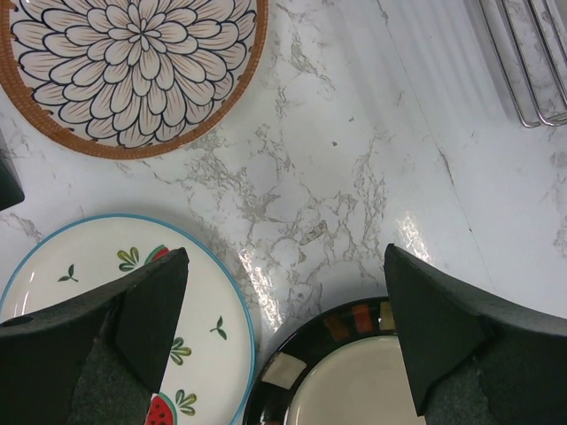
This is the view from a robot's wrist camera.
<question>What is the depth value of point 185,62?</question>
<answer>10 in.</answer>
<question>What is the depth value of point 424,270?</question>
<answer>4 in.</answer>
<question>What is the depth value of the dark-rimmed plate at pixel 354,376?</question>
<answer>10 in.</answer>
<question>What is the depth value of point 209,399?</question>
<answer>11 in.</answer>
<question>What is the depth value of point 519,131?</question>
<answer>10 in.</answer>
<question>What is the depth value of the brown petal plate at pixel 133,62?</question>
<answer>11 in.</answer>
